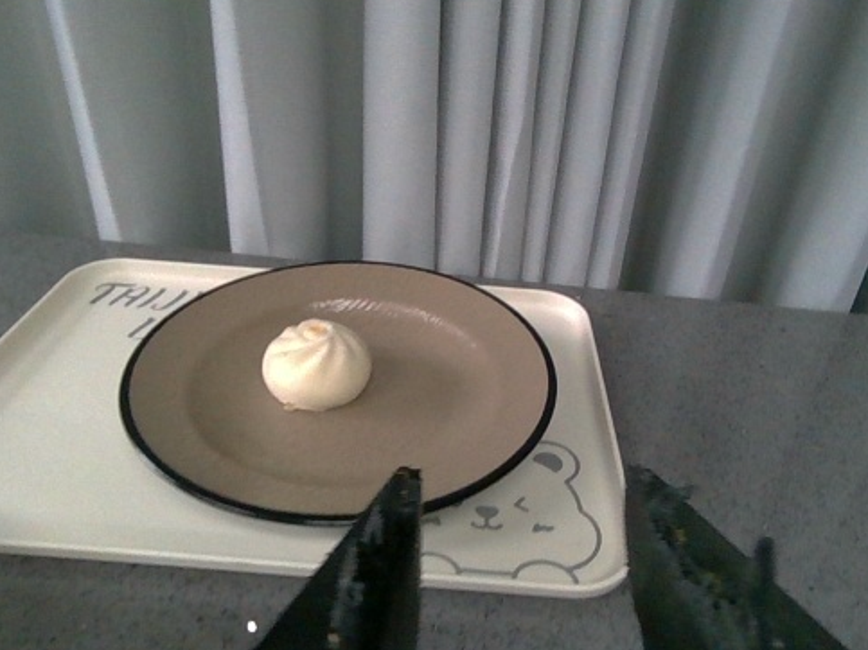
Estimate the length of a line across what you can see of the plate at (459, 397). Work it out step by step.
True size ~ 22.1 cm
Edges: (121, 392), (556, 392)
Size in pixels = 556 - 121 = 435 px
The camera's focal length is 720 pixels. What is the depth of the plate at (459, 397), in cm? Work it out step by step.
Distance from the camera = focal length * true size / size in pixels = 720 * 22.1 / 435 = 36.6 cm
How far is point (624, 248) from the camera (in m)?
0.575
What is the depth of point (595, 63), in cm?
47.4
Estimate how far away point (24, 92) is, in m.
0.577
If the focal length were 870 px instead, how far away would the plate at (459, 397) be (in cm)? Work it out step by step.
Distance from the camera = focal length * true size / size in pixels = 870 * 22.1 / 435 = 44.2 cm
